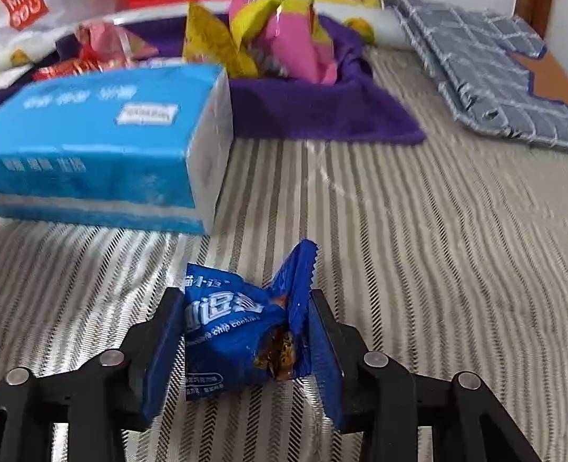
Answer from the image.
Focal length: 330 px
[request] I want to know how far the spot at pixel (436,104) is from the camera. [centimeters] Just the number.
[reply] 26.3
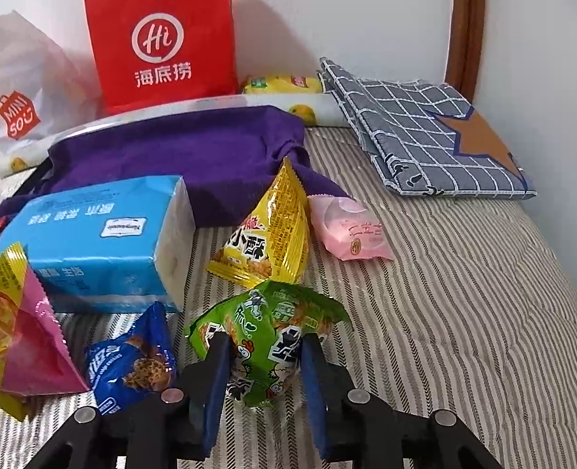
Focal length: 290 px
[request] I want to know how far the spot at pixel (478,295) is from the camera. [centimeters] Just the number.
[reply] 18.9
